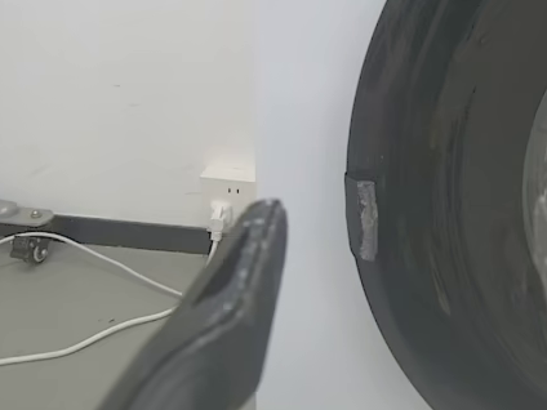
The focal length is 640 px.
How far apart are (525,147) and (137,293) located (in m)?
0.876

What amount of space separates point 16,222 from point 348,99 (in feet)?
3.230

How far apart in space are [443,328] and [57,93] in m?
0.883

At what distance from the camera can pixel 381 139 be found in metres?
0.321

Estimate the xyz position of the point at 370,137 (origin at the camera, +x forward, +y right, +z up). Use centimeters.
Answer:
(32.2, 4.9, 3.5)

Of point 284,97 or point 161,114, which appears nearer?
point 284,97

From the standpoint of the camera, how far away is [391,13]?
290mm

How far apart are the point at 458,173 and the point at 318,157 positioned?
8.1 centimetres

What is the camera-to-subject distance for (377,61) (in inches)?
11.86

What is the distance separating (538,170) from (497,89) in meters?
0.065

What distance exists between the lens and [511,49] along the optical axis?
0.297m

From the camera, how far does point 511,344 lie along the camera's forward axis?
1.221ft

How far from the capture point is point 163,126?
1.092 meters

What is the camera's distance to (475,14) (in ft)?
0.939

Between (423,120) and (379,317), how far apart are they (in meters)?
0.122

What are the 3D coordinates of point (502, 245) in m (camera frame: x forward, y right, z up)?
(0.353, 0.131, -0.024)

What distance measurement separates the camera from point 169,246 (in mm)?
1214

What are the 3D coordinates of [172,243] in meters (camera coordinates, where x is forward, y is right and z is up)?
(1.209, -0.174, -0.065)

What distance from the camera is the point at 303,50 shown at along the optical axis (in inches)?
13.29

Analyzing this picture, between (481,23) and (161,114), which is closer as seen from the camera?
(481,23)
